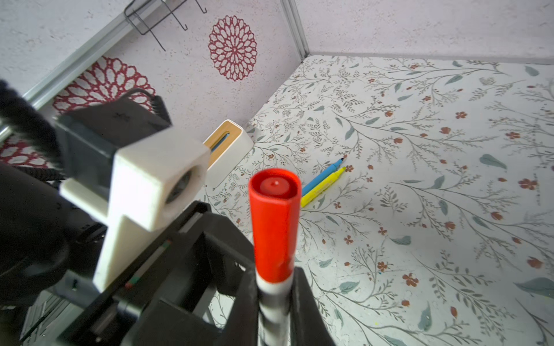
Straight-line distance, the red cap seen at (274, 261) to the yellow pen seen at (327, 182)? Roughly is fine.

34 centimeters.

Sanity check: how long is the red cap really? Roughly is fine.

4 centimeters.

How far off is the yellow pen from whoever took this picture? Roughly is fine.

39 centimeters.

